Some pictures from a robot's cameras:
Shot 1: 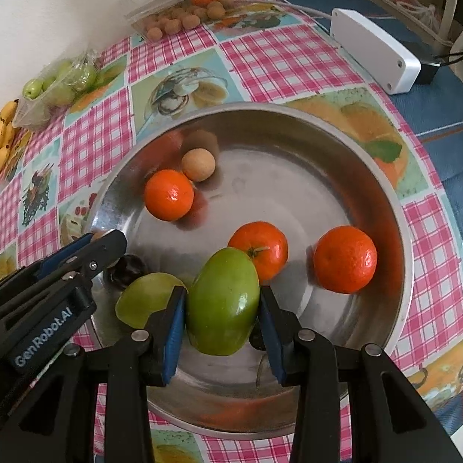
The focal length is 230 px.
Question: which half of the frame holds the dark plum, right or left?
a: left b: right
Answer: a: left

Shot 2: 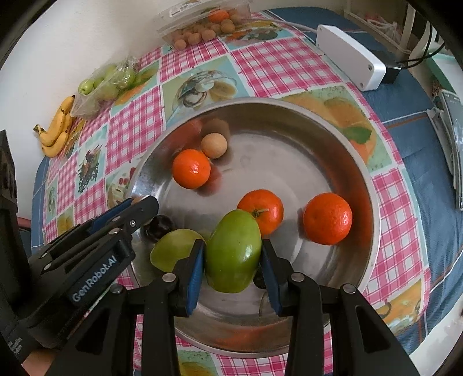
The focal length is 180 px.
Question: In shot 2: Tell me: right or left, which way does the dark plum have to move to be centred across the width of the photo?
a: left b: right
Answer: b: right

